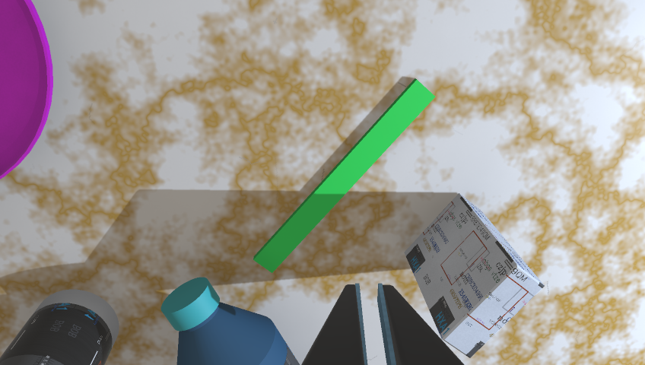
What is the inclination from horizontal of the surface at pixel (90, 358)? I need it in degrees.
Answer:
90°
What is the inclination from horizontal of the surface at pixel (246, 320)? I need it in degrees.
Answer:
88°
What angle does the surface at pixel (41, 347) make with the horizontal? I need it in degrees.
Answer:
90°
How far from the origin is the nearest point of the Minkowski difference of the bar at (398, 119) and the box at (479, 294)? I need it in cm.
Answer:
5.4 cm
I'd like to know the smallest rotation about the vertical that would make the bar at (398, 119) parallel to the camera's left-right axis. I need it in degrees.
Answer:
49°
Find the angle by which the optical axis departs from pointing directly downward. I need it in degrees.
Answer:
21°
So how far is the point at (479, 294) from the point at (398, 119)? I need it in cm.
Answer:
10.7 cm
